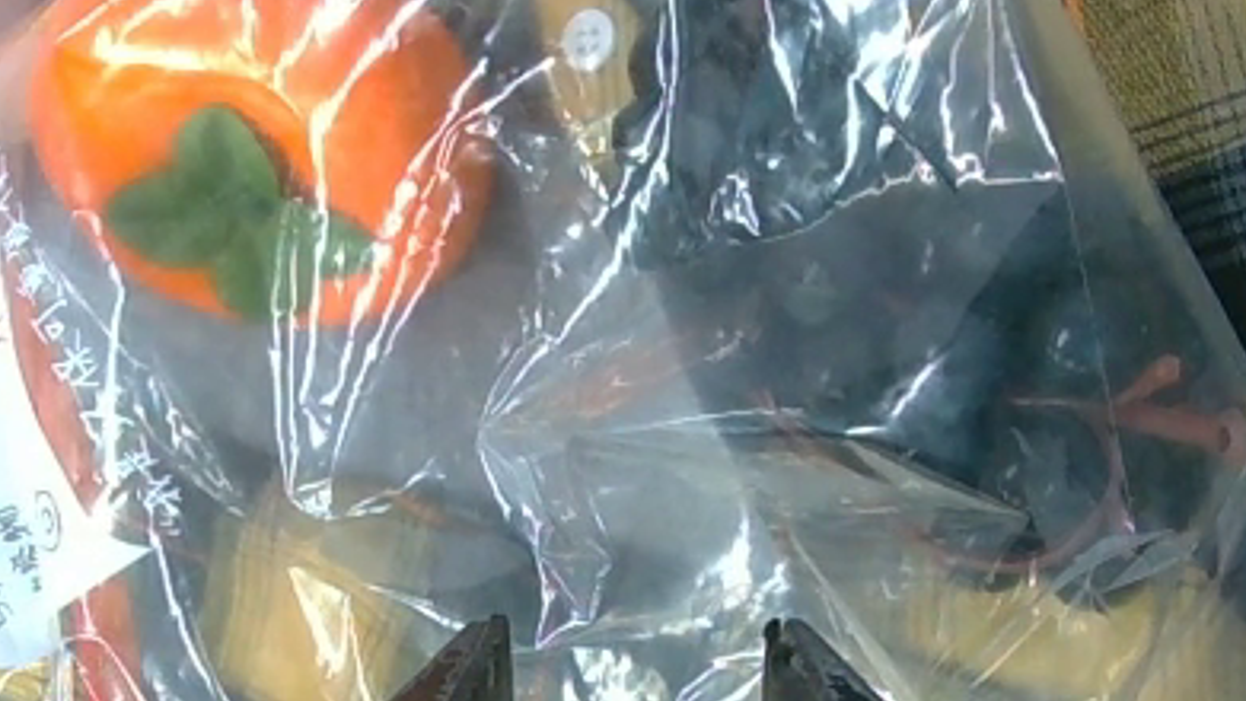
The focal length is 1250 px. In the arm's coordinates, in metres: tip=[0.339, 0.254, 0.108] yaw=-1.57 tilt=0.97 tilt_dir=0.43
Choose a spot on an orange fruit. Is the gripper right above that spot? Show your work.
Orange fruit: pixel (253, 125)
Spot straight below the gripper: (822, 586)
Gap right in the picture: about -0.090 m
Gap up in the picture: about 0.077 m
Picture right, in the arm's axes = (cos(yaw), sin(yaw)) = (cos(-1.57), sin(-1.57)) = (0.001, -1.000)
Picture up, in the arm's axes = (-sin(yaw), cos(yaw)) = (1.000, 0.001)
Move = gap right * picture right + gap up * picture up = -0.090 * (0.001, -1.000) + 0.077 * (1.000, 0.001) = (0.077, 0.090) m
Goal = tip + move = (0.339, 0.254) + (0.077, 0.090) = (0.416, 0.344) m
Length of the move = sqrt(0.077^2 + 0.090^2) = 0.118 m
Lined up (within 0.02 m)? 0.118 >= 0.02, so no
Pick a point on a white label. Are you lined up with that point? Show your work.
White label: pixel (14, 476)
Spot straight below the gripper: (822, 586)
Gap right in the picture: about -0.122 m
Gap up in the picture: about 0.018 m
Picture right, in the arm's axes = (cos(yaw), sin(yaw)) = (cos(-1.57), sin(-1.57)) = (0.001, -1.000)
Picture up, in the arm's axes = (-sin(yaw), cos(yaw)) = (1.000, 0.001)
Move = gap right * picture right + gap up * picture up = -0.122 * (0.001, -1.000) + 0.018 * (1.000, 0.001) = (0.018, 0.122) m
Goal = tip + move = (0.339, 0.254) + (0.018, 0.122) = (0.357, 0.376) m
Length of the move = sqrt(0.018^2 + 0.122^2) = 0.123 m
Lined up (within 0.02 m)? 0.123 >= 0.02, so no
